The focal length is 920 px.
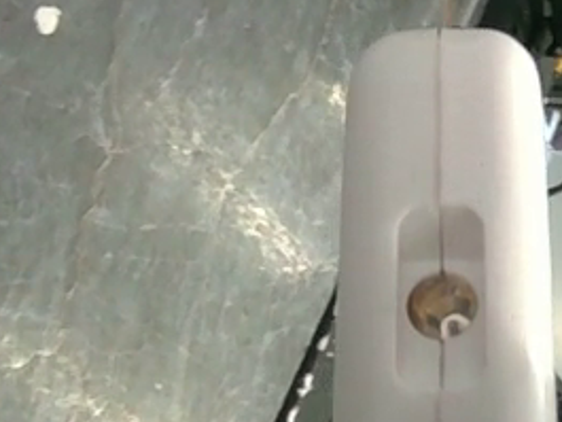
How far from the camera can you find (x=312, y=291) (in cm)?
32.6

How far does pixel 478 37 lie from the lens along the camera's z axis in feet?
0.244

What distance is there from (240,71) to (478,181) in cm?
21.9

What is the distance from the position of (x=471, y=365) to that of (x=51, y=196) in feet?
0.595

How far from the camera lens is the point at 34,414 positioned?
236 millimetres

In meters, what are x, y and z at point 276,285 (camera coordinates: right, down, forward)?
(0.000, 0.025, 0.311)

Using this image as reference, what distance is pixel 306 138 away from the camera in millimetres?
315

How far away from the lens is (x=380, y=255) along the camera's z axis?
0.070 m

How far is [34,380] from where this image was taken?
235mm

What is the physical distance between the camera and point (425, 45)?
7.5cm

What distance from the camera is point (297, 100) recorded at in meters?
0.308

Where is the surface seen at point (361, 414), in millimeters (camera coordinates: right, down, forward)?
(6, 16, 69)

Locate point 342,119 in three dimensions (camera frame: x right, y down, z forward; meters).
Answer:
(0.023, -0.032, 0.330)

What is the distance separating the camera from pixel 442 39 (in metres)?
0.075
